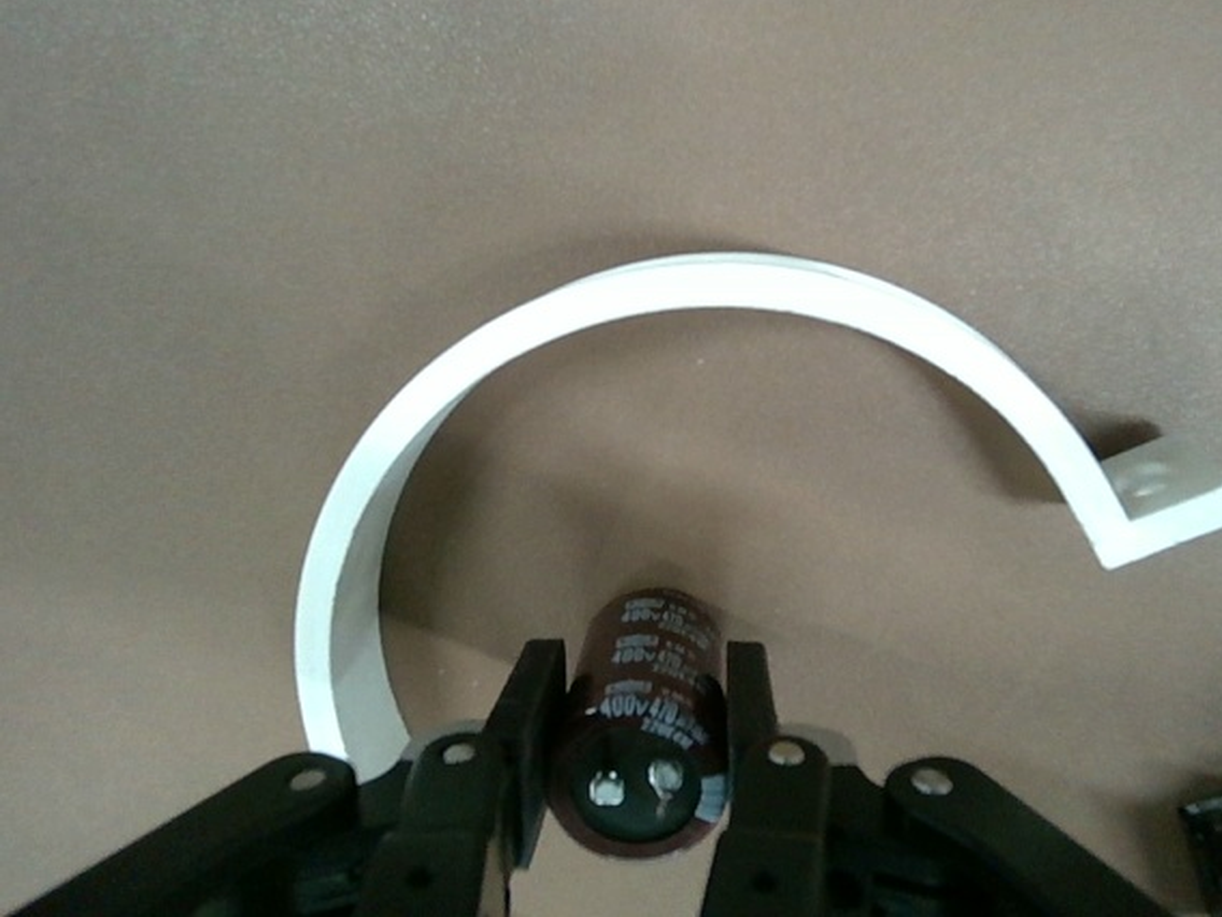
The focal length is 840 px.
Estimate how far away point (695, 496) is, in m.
0.17
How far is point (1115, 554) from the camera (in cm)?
13.9
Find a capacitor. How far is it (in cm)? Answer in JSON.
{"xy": [637, 760], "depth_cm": 13.2}
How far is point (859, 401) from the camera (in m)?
0.16
